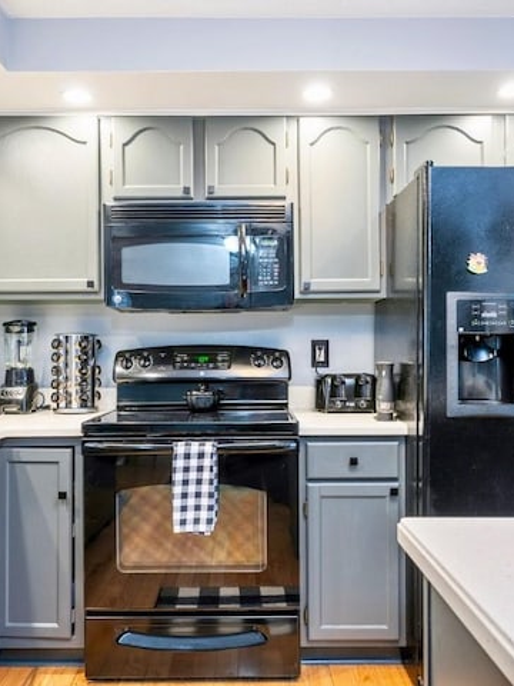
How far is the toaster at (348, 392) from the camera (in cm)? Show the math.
Edge pixels: (315, 392), (375, 392)
Physical span ≈ 26.3 cm
Apparent span = 375 − 315 = 60 px
Focal length ≈ 580 px
Depth = focal length × physical span ÷ apparent span = 580 × 26.3 ÷ 60 = 254.2 cm
